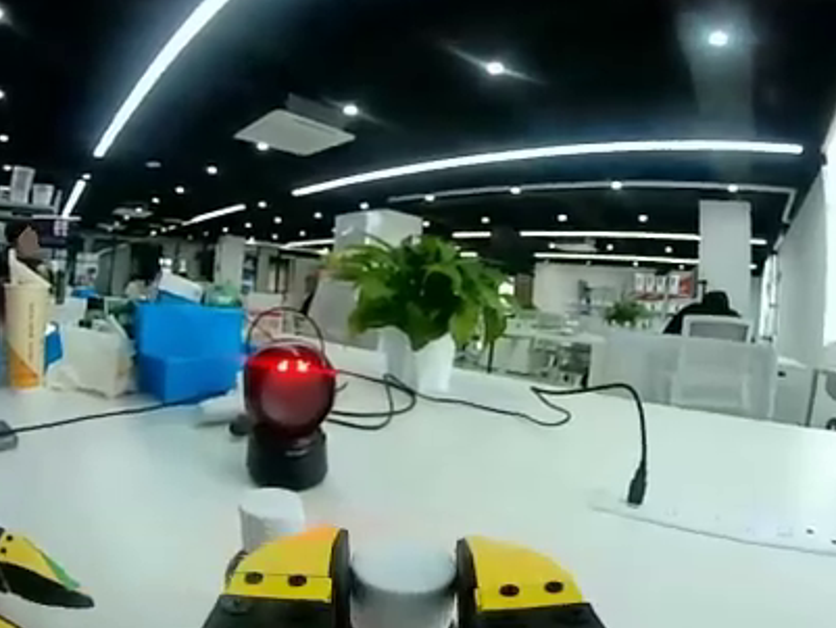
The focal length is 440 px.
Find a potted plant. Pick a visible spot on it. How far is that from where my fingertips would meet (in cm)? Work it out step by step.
Where the fingertips would meet: at (456, 503), depth ≈ 12.8 cm
Potted plant: at (428, 299), depth ≈ 81.4 cm
Forward = object depth - fingertip depth = 81.4 - 12.8 = 68.6 cm
Right of the fingertips ≈ 0.5 cm
Down from the fingertips ≈ -10.0 cm
Total distance = √(forward² + right² + down²) = √(68.6² + 0.5² + (-10.0)²) = 69.3 cm
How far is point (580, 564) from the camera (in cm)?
28.4
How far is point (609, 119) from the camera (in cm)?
331.6
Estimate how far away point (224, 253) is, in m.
5.156
